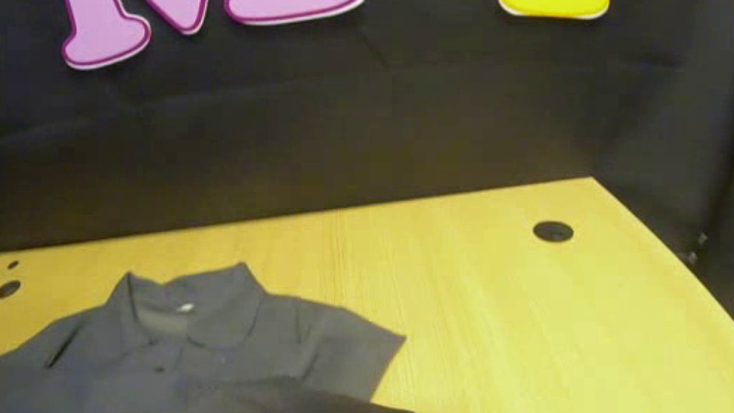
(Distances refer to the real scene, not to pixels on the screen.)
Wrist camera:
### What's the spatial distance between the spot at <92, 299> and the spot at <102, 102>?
approx 0.310 m

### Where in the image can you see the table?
<590, 375>

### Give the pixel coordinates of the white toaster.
I can't find the white toaster in this picture.

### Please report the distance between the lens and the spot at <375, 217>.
0.650 m.

